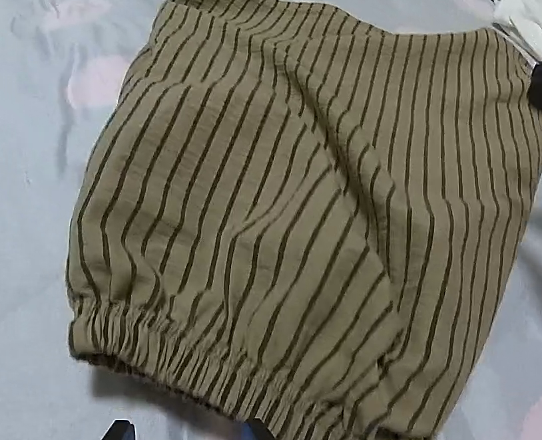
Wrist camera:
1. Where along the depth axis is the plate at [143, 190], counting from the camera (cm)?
no plate in view
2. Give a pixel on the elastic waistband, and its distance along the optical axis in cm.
[188, 355], 20.9 centimeters
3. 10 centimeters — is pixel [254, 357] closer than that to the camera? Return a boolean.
false
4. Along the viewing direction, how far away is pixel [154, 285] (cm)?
22.2
